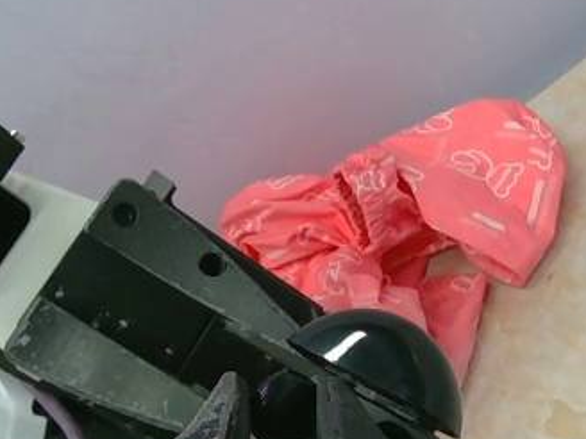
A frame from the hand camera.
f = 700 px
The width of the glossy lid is 17 mm.
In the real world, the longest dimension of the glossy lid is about 35 mm.
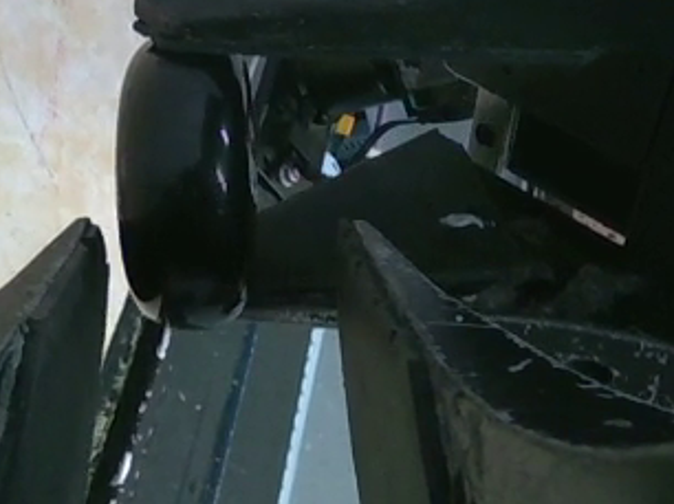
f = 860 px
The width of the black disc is 19 mm.
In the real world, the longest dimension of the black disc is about 42 mm.
